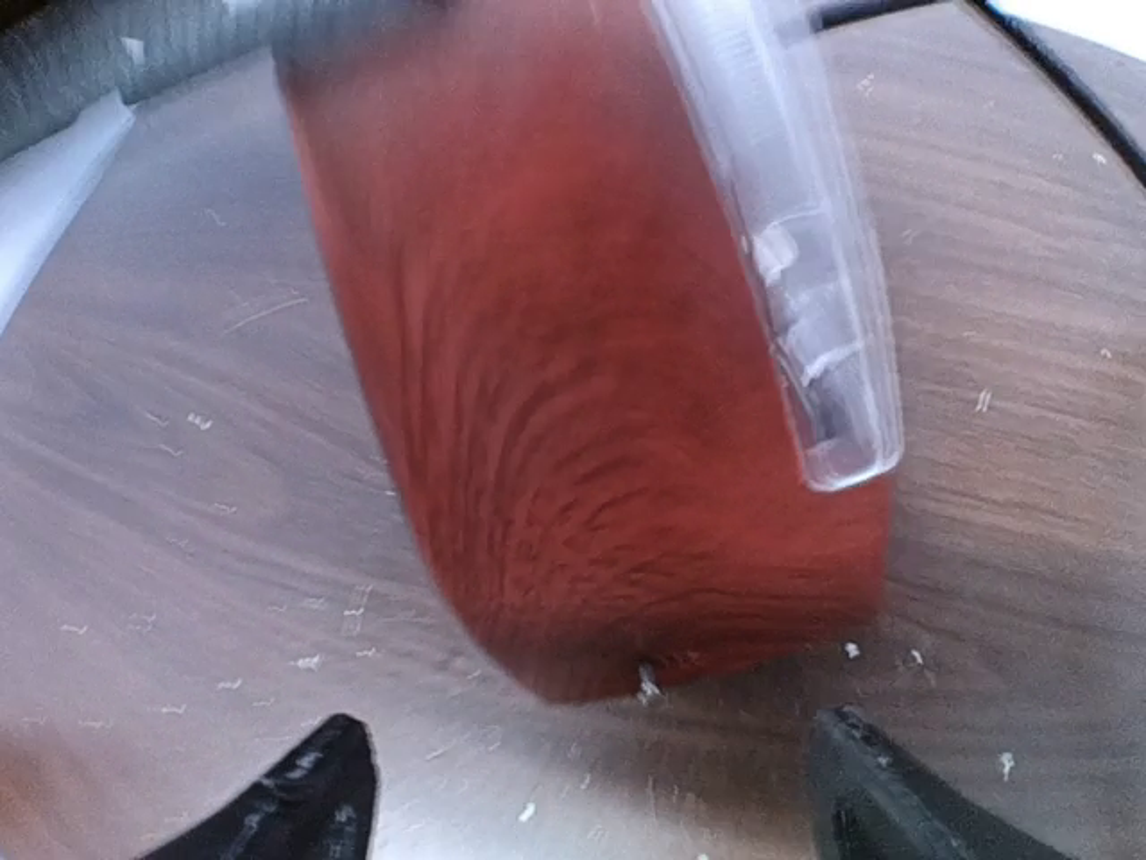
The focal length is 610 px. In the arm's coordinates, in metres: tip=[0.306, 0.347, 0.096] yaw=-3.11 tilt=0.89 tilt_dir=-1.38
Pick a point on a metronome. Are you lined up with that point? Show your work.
Metronome: pixel (591, 395)
Going straight down, the gripper lands at: (644, 733)
Error right in the picture ≈ 0.008 m, ignoring height (the point only appears left of the landing spot because of the viewpoint)
Error up in the picture ≈ 0.047 m
Picture right, in the arm's axes = (cos(yaw), sin(yaw)) = (cos(-3.11), sin(-3.11)) = (-1.000, -0.032)
Picture up, in the arm's axes = (-sin(yaw), cos(yaw)) = (0.032, -1.000)
Move = error right × picture right + error up × picture up = 0.008 × (-1.000, -0.032) + 0.047 × (0.032, -1.000) = (-0.006, -0.047) m
New position = tip + move = (0.306, 0.347) + (-0.006, -0.047) = (0.300, 0.300) m
Distance to move = √((-0.006)² + (-0.047)²) = 0.047 m
Lined up (within 0.02 m)? 0.047 ≥ 0.02, so no
